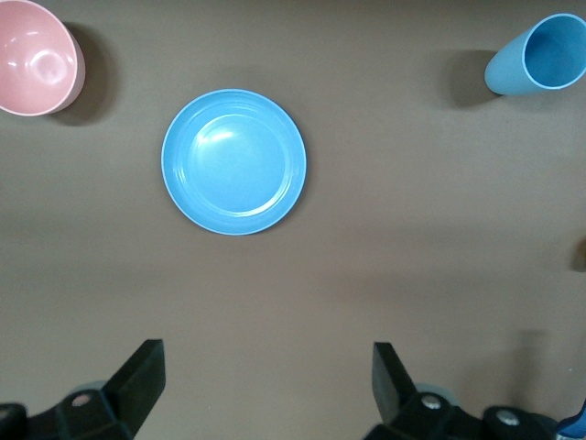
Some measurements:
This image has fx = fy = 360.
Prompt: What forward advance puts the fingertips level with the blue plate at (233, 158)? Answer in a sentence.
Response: Looking down the gripper's axis, the fingertips are behind the blue plate at (233, 158) by 353 mm.

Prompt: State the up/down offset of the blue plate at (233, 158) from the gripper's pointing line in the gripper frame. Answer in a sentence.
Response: From the hand camera's perspective, the blue plate at (233, 158) is offset from the gripper centerline by 109 mm up.

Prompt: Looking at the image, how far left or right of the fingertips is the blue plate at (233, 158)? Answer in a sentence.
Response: The side-to-side move that centers the gripper on the blue plate at (233, 158) is 74 mm to the left.

